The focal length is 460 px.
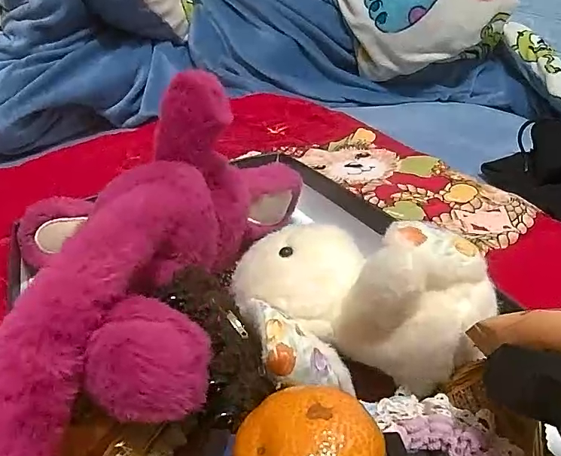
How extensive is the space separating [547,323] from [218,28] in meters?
0.765

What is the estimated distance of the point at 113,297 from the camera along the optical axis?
0.439 ft

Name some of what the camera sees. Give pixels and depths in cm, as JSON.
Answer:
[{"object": "magenta plush toy", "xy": [123, 320], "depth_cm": 12.9}, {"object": "cream plush rabbit", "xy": [364, 297], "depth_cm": 15.4}]

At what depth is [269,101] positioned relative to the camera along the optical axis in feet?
2.174

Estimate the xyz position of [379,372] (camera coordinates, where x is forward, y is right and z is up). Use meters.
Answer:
(0.167, 0.038, -0.055)

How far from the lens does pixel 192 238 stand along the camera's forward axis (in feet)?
0.618

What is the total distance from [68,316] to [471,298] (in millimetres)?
133

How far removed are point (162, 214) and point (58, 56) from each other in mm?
628

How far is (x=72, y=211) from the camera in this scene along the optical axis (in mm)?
281

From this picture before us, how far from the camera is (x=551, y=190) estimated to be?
0.422 meters

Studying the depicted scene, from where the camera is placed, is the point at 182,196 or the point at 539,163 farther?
the point at 539,163

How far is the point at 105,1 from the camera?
25.09 inches

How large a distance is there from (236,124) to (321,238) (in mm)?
443

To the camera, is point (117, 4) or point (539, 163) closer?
point (539, 163)

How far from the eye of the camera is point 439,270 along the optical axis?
0.494ft

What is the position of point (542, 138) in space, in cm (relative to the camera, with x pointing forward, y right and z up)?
(49.8, 31.6, 12.5)

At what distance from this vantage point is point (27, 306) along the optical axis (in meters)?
0.117

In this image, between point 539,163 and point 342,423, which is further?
point 539,163
